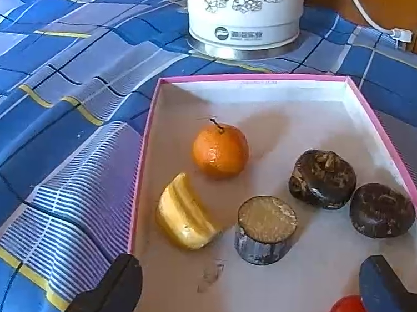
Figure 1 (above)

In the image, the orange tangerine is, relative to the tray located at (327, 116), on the left.
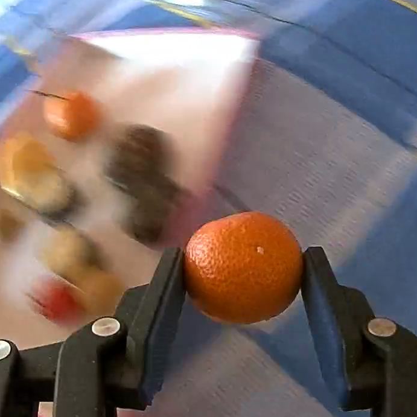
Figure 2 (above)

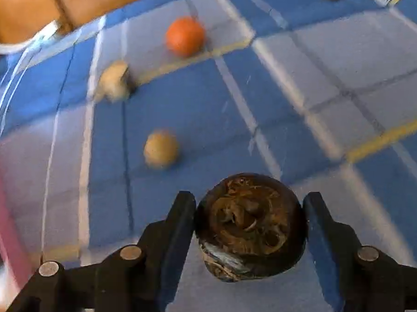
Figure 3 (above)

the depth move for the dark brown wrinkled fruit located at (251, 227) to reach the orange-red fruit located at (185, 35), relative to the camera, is farther
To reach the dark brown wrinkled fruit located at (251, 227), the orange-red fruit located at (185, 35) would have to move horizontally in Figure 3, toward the right.
